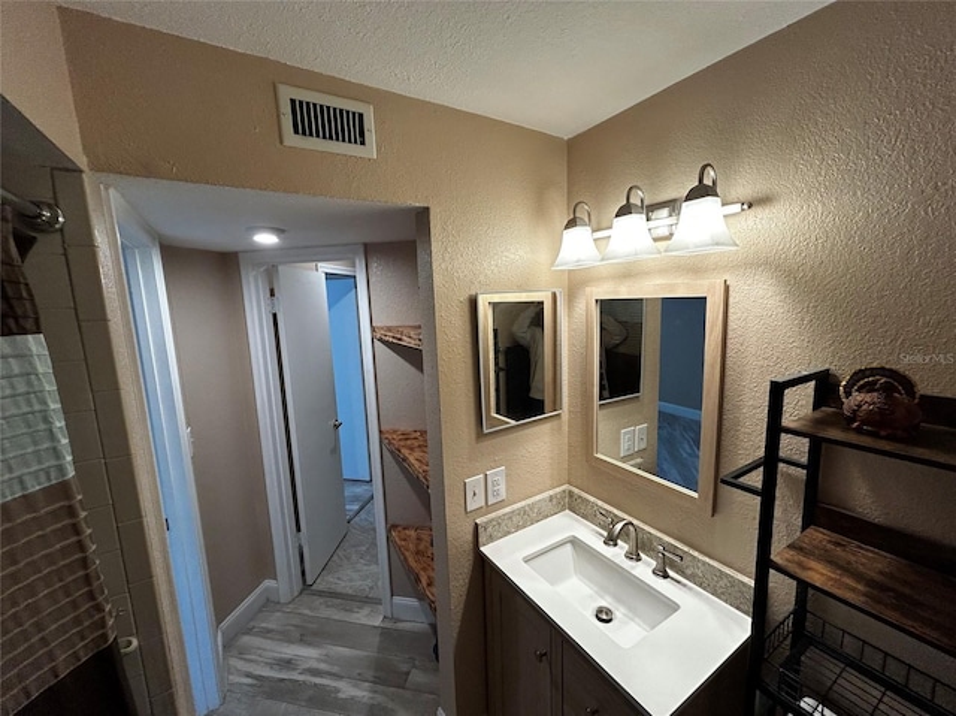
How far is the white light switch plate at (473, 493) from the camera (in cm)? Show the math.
Endpoints: (474, 476), (475, 510)
True span ≈ 12.9 cm
Span in pixels = √((475 − 474)² + (510 − 476)²) = 34 px
Focal length ≈ 380 px
Depth = focal length × true span / span in pixels = 380 × 12.9 / 34 = 144.2 cm
